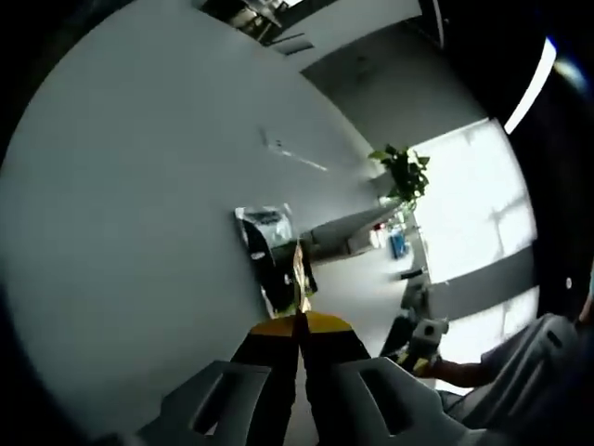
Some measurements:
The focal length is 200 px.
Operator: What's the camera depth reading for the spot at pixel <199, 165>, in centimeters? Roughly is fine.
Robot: 22
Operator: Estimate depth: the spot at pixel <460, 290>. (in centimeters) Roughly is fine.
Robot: 183
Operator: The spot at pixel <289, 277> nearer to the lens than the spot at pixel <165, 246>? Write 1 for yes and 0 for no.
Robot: 0
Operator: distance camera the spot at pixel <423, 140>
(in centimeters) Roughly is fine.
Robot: 207
